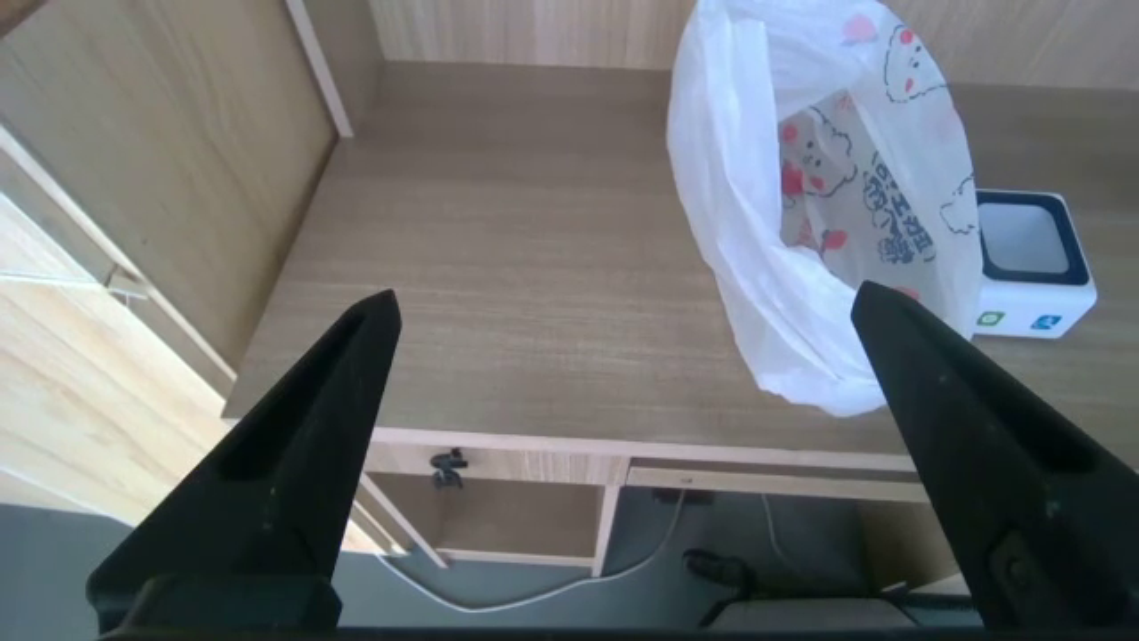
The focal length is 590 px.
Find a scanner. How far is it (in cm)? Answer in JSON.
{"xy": [1029, 259], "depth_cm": 44.0}
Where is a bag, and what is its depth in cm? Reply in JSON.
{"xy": [819, 198], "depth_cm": 53.2}
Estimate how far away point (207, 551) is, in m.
0.071
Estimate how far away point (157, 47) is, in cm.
36.9
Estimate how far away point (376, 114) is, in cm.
61.4
